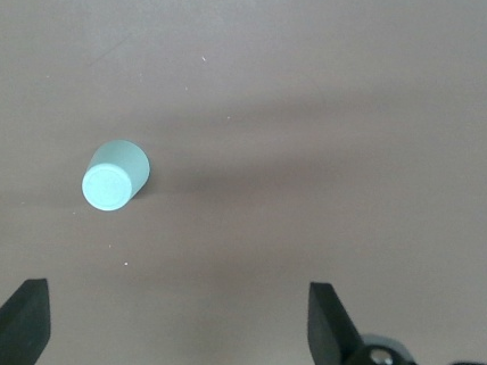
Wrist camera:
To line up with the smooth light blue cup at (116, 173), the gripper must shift left.
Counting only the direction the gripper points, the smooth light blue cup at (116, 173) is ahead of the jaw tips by 32.8 centimetres.
